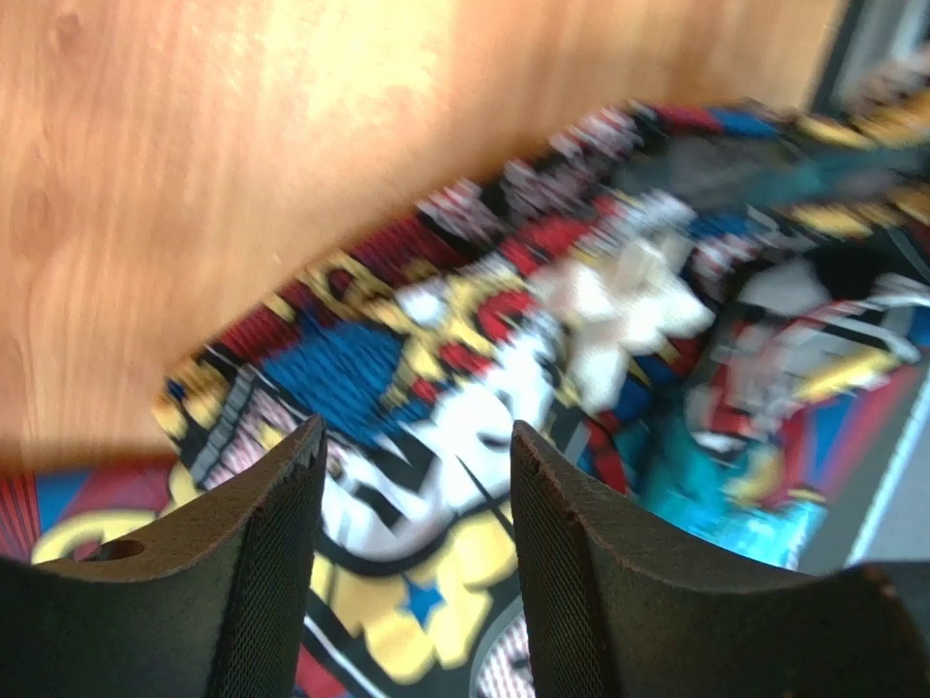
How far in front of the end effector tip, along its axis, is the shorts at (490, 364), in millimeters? The shorts at (490, 364) is 34 millimeters ahead.
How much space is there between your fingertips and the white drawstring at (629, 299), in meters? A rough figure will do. About 0.08 meters from the white drawstring at (629, 299).
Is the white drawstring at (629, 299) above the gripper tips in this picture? Yes.
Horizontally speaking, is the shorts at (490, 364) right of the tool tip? yes
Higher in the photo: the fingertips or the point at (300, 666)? The fingertips are higher in the photo.
